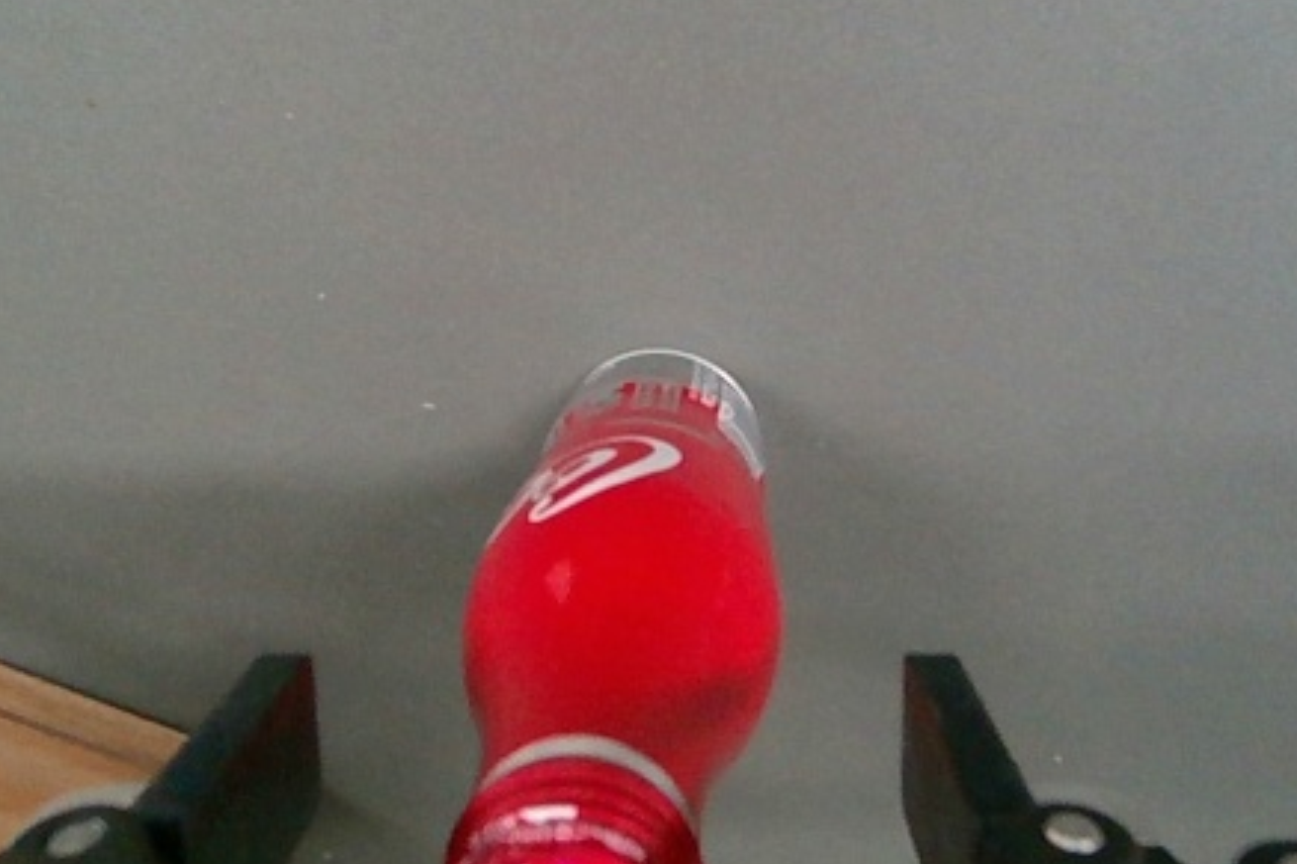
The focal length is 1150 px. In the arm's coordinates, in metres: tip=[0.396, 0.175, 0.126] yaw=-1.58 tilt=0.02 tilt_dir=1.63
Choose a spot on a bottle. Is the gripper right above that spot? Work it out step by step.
Bottle: at (624, 598)
Spot straight below the gripper: (594, 688)
Error right in the picture ≈ 0.003 m
Error up in the picture ≈ 0.006 m
Picture right, in the arm's axes = (cos(yaw), sin(yaw)) = (cos(-1.58), sin(-1.58)) = (-0.009, -1.000)
Picture up, in the arm's axes = (-sin(yaw), cos(yaw)) = (1.000, -0.009)
Move = error right * picture right + error up * picture up = 0.003 * (-0.009, -1.000) + 0.006 * (1.000, -0.009) = (0.006, -0.003) m
Target = tip + move = (0.396, 0.175) + (0.006, -0.003) = (0.402, 0.172) m
Distance to move = sqrt(0.006^2 + (-0.003)^2) = 0.007 m
Lined up (within 0.02 m)? 0.007 < 0.02, so yes
